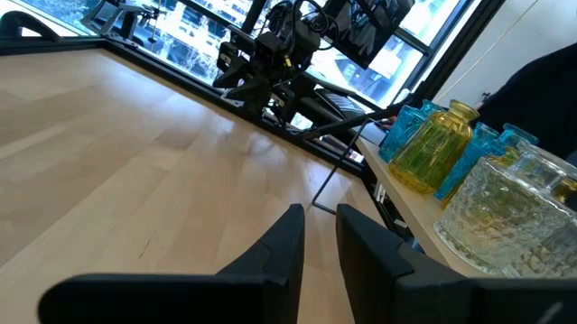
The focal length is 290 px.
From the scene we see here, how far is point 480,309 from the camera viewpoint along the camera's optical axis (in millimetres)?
36

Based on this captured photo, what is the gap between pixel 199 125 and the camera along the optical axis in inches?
22.06

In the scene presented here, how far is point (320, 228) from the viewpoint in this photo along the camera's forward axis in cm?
46.4

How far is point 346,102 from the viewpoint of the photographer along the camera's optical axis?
1316mm

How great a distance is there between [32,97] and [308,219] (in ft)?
1.35

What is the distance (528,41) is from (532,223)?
11.342 ft

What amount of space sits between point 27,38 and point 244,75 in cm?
37.3

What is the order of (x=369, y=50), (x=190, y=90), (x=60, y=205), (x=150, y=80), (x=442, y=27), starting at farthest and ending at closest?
(x=442, y=27), (x=369, y=50), (x=190, y=90), (x=150, y=80), (x=60, y=205)

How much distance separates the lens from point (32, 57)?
46.3 centimetres

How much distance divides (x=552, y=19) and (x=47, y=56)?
145.43 inches

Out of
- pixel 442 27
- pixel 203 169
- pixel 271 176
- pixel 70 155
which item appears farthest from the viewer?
pixel 442 27

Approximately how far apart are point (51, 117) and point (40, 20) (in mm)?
274

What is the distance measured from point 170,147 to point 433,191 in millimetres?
370

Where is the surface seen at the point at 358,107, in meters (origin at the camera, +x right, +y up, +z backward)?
(0.334, 0.260, -1.405)

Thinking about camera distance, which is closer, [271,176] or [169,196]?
[169,196]

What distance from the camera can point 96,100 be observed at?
1.471ft

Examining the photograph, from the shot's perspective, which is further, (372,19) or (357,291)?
(372,19)

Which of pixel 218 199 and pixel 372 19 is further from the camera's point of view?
pixel 372 19

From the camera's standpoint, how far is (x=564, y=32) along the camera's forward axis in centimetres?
264.1

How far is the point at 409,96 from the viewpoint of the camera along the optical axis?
734 millimetres

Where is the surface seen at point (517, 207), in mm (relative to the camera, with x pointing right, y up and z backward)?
(168, -33, -209)

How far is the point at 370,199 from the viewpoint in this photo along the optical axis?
0.71 m

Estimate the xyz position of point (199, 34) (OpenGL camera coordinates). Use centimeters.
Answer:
(-90.8, 129.4, -297.6)
